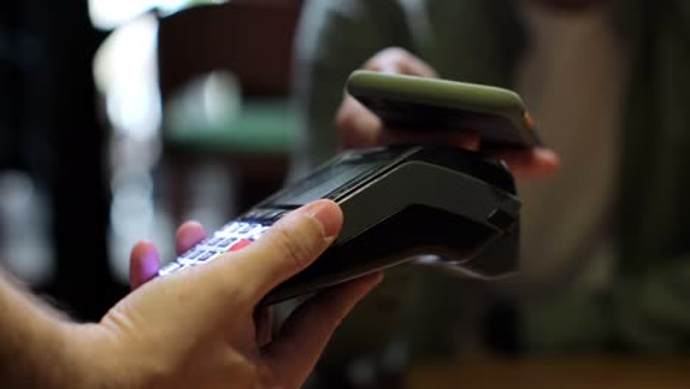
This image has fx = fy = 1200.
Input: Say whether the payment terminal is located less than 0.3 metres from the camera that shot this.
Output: No
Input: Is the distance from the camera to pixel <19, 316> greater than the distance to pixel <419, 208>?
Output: No
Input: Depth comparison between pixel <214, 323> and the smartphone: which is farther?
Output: The smartphone sits farther back.
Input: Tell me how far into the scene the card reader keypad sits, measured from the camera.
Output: About 0.543 metres from the camera.
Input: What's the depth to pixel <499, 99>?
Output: Somewhere near 0.552 metres.
